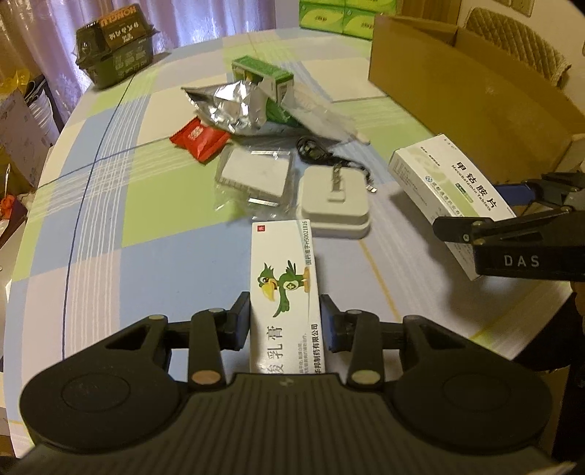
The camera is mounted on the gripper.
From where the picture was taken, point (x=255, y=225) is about 0.172 metres away.
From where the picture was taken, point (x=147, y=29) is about 0.429 metres away.
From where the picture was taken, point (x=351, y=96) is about 0.369 metres away.
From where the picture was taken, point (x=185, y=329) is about 0.095 metres away.
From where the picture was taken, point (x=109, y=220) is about 0.250 metres away.
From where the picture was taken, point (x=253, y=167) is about 0.233 metres away.
